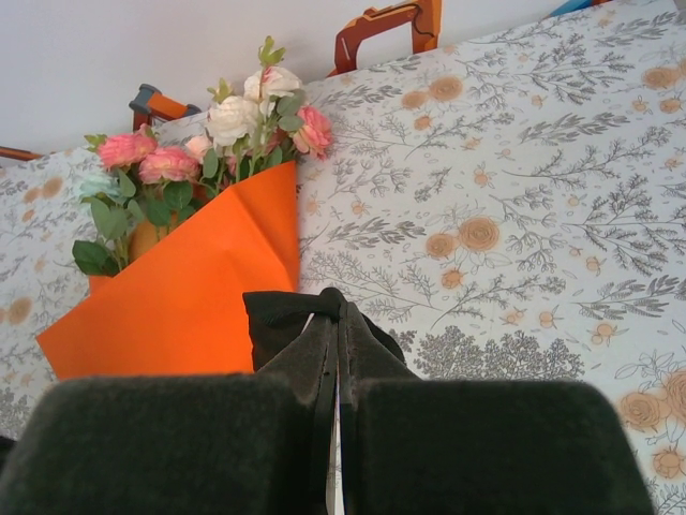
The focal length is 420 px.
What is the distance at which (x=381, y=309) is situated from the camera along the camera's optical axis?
0.431m

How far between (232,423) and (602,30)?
0.615m

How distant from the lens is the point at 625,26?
0.481m

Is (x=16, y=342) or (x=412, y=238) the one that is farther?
(x=16, y=342)

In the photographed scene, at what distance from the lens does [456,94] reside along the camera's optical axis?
0.510 m

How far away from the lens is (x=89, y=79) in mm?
589

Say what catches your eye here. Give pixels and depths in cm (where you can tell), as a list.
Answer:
- paper (194, 311): 44.6 cm
- flowers (215, 141): 47.7 cm
- ribbon (277, 320)

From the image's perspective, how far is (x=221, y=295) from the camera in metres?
0.448

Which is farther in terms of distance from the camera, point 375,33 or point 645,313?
point 375,33

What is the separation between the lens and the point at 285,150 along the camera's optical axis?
0.498m

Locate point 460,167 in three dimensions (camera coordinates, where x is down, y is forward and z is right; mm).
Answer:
(-98, 469, 128)

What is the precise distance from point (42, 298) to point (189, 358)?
0.297 meters

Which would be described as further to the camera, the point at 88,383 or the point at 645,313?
the point at 645,313

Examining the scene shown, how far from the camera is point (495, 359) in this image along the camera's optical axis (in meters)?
0.382

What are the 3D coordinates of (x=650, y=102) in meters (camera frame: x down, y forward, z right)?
(-0.160, 0.436, 0.319)

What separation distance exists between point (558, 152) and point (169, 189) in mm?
447

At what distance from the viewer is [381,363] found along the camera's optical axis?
0.089 m

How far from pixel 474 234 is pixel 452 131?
0.445ft
